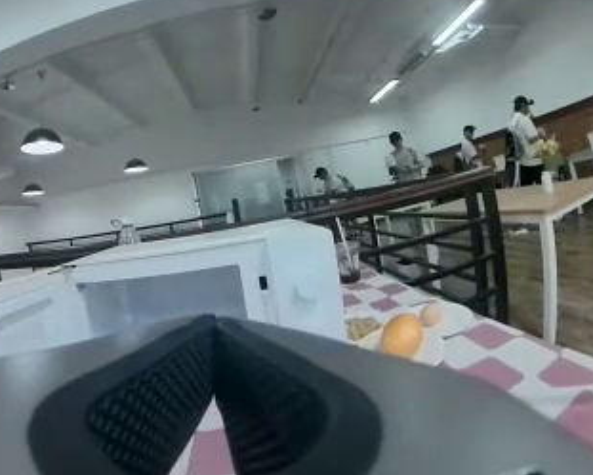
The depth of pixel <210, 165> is 166.1 in.
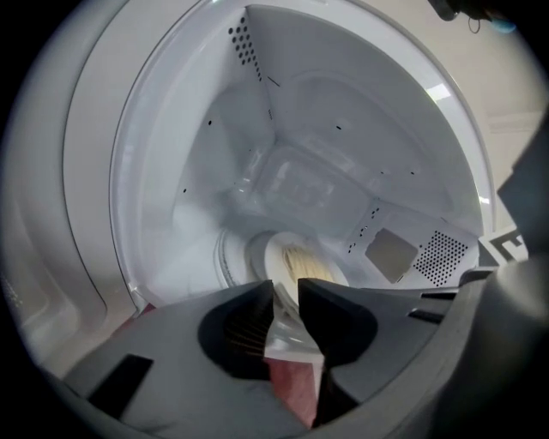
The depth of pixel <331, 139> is 6.9 in.
